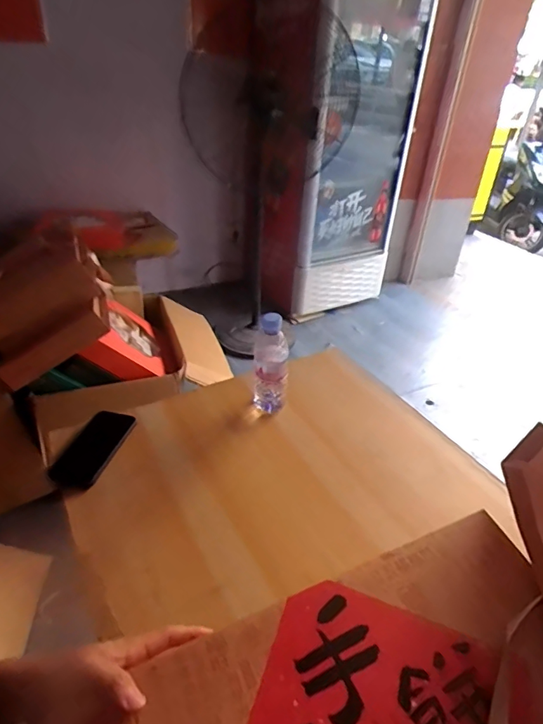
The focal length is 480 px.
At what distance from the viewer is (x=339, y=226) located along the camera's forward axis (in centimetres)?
255.0

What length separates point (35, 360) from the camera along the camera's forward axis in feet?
4.227

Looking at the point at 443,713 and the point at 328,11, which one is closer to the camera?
the point at 443,713

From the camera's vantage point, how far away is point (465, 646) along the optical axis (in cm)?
44.9

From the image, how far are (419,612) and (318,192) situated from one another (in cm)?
215.4

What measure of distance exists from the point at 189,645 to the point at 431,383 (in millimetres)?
2083

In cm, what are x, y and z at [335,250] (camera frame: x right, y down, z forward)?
(34.9, -60.9, 261.9)

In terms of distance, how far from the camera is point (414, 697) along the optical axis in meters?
0.416

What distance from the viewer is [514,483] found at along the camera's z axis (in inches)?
22.94

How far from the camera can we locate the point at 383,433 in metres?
0.850

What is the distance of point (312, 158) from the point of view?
2.233m

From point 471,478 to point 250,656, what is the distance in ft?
1.517

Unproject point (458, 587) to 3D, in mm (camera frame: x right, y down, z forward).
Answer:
(192, 230, 489)

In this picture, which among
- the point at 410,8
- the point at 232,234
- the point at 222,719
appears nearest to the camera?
the point at 222,719

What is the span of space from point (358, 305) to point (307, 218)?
689 mm

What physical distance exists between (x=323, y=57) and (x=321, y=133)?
0.287 m

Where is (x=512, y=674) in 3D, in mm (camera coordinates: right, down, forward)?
(217, 282, 432)

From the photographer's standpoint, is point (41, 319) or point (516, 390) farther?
point (516, 390)

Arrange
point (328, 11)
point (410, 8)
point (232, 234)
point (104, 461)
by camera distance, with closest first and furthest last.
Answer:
1. point (104, 461)
2. point (328, 11)
3. point (410, 8)
4. point (232, 234)

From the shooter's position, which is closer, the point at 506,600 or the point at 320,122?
the point at 506,600

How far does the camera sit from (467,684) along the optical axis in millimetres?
427

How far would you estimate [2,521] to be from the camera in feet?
4.612

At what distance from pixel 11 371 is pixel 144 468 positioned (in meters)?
0.742
